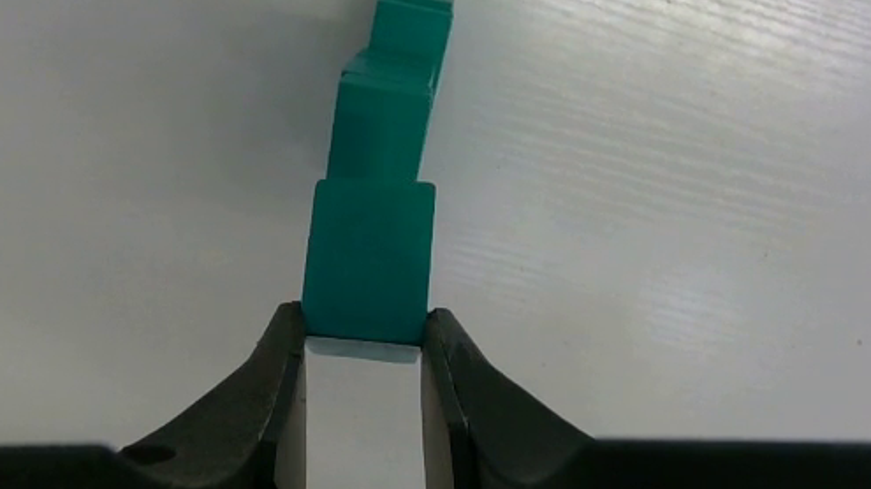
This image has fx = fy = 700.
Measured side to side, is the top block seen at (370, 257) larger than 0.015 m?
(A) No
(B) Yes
B
